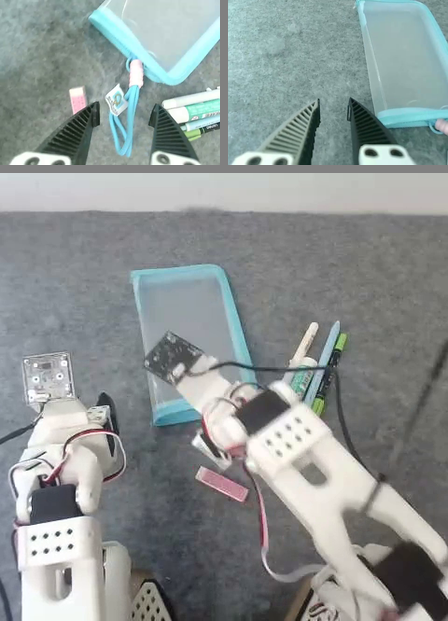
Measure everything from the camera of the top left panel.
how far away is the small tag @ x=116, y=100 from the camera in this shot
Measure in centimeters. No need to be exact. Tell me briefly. About 19cm.
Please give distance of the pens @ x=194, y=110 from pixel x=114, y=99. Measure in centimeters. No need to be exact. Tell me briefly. About 10cm.
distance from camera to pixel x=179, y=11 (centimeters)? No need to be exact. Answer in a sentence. The camera is 19cm from pixel x=179, y=11.
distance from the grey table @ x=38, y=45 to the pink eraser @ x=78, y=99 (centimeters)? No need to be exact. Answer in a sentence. I get 8cm.
